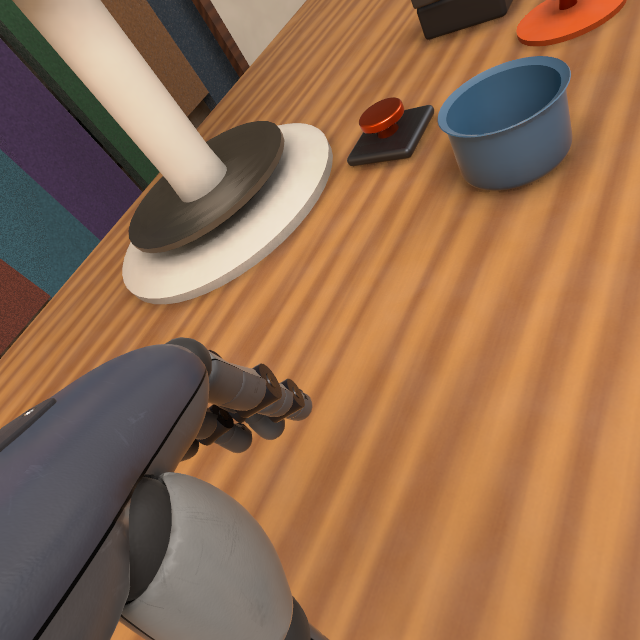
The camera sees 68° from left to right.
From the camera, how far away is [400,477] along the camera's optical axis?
0.387m

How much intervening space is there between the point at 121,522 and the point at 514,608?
0.306 meters

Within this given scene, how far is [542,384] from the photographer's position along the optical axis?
378 mm

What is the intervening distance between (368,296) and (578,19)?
510 millimetres

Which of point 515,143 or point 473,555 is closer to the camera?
point 473,555

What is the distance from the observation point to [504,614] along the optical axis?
0.981ft

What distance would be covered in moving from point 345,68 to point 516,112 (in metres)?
0.533

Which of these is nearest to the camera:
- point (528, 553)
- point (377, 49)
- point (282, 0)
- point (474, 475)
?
point (528, 553)

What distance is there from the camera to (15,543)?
0.222ft

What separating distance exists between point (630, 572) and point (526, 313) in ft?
0.695

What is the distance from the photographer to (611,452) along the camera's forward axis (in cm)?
32.6

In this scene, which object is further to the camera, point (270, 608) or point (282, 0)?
point (282, 0)

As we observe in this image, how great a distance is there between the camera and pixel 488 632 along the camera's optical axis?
11.71 inches

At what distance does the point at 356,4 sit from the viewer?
1.226m

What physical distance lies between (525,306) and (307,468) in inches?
9.78

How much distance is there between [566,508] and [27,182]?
1678mm

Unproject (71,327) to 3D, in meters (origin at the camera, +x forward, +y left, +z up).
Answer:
(0.860, 0.453, -0.014)

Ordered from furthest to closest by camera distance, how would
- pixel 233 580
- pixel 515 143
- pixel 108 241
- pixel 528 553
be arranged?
pixel 108 241
pixel 515 143
pixel 528 553
pixel 233 580

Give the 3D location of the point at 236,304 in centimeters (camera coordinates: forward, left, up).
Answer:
(65.2, 11.5, 2.1)

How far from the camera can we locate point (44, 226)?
1.523m

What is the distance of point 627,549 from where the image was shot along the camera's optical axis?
0.290 meters

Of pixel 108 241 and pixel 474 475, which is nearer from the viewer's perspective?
pixel 474 475

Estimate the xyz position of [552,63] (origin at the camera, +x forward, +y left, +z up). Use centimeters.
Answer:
(50.1, -24.7, 27.2)
